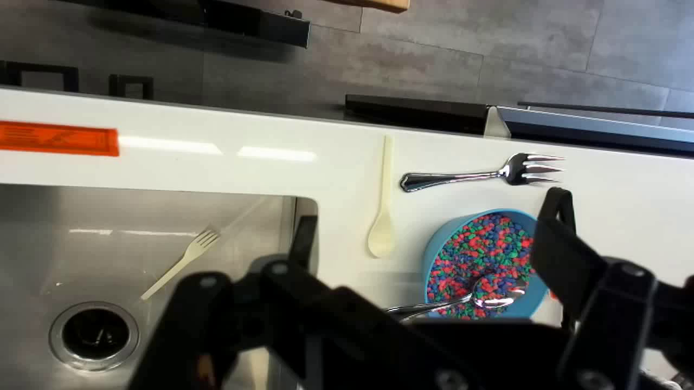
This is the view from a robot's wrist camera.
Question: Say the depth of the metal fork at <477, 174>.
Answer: 50.6 cm

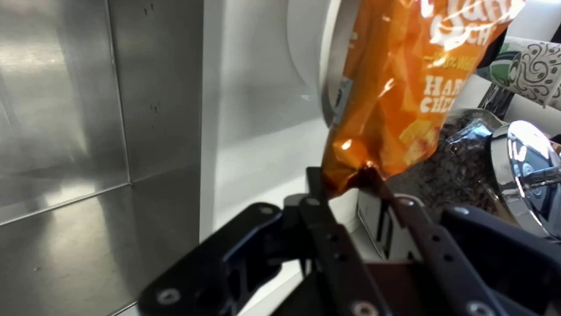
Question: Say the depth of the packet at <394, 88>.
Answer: 13.4 cm

